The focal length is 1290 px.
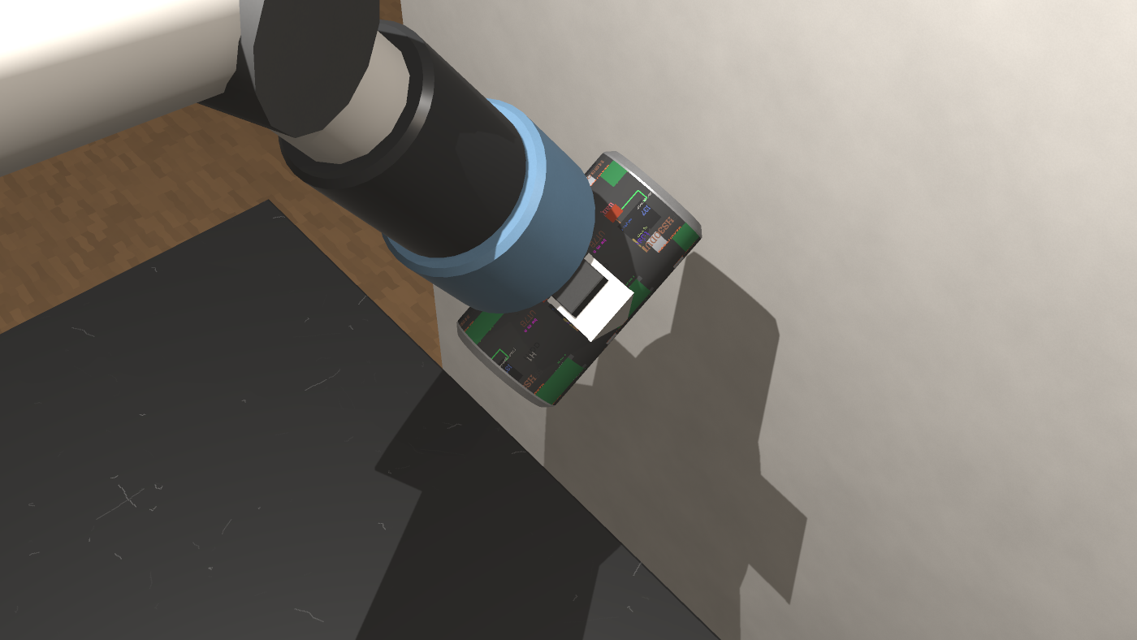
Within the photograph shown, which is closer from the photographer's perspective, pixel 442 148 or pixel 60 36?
pixel 60 36

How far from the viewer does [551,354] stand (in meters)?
0.631

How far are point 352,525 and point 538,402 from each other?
18.3 centimetres

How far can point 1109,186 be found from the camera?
535 mm

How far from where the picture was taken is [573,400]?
1.051m

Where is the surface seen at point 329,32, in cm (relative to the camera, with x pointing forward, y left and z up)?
(41.6, 7.7, 9.3)

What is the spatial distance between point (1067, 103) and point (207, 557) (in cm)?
51.9

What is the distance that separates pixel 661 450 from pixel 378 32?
0.561 meters

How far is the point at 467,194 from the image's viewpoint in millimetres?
505

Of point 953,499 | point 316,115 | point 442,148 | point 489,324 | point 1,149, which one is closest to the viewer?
point 1,149

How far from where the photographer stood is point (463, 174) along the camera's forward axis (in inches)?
19.57

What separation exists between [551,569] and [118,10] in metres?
0.478

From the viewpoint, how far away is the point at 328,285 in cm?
89.7

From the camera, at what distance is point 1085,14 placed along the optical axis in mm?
505

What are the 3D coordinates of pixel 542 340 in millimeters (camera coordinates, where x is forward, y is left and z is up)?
(628, 13, -10)

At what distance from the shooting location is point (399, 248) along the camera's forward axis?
554 millimetres

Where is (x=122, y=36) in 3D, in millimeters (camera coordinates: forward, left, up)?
(331, 114, 72)

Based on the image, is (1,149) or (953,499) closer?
(1,149)

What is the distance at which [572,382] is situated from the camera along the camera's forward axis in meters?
0.653

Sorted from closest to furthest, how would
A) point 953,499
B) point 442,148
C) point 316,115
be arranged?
point 316,115
point 442,148
point 953,499

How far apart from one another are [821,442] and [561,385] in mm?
225

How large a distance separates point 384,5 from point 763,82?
75.36 inches
